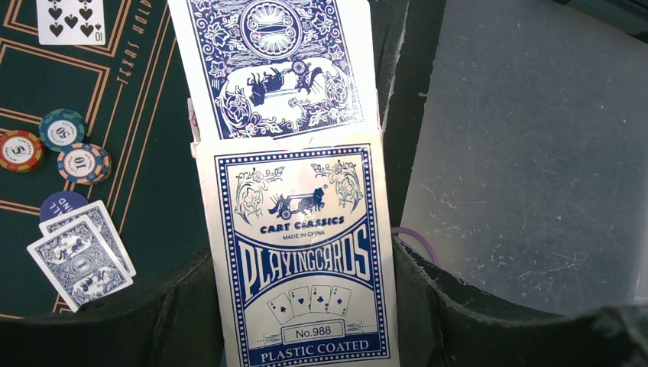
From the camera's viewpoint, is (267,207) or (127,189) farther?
(127,189)

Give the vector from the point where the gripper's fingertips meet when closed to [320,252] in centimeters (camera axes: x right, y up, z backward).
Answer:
(0.5, 0.1, 3.5)

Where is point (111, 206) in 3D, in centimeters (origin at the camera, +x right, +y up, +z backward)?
(-23.4, -2.1, -34.9)

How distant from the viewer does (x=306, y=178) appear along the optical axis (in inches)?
4.33

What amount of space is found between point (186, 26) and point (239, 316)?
97 millimetres

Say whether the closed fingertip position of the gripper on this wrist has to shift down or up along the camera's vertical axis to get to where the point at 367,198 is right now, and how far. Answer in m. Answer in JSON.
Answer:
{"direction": "up", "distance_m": 0.020}

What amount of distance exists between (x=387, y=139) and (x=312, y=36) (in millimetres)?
308

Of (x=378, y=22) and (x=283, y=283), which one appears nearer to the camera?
(x=283, y=283)

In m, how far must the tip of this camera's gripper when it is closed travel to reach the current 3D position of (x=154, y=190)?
0.279

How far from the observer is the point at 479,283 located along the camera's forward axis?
0.418m

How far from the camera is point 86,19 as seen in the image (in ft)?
1.163

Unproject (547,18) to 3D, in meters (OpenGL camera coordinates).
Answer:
(0.310, 0.237, -0.460)

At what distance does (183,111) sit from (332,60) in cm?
30.9

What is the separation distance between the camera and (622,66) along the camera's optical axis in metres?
0.479

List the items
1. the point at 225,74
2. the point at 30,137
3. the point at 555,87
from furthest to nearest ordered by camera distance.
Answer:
the point at 555,87
the point at 30,137
the point at 225,74

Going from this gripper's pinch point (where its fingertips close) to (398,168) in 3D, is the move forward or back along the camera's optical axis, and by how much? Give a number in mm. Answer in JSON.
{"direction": "forward", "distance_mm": 259}

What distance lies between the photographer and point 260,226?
0.109 m

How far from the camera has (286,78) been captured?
0.108 m

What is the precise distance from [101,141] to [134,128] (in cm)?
3.5

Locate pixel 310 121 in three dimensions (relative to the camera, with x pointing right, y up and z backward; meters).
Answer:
(-0.006, 0.021, -0.110)

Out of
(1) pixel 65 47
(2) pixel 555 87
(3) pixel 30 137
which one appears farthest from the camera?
(2) pixel 555 87

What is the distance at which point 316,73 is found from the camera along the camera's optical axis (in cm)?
11.0

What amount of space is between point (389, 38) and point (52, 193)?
422 millimetres

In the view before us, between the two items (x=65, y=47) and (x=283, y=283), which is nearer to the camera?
(x=283, y=283)

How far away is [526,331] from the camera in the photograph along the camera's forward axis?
4.3 centimetres

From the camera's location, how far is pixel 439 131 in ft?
1.378

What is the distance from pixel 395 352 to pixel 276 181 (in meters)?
0.075
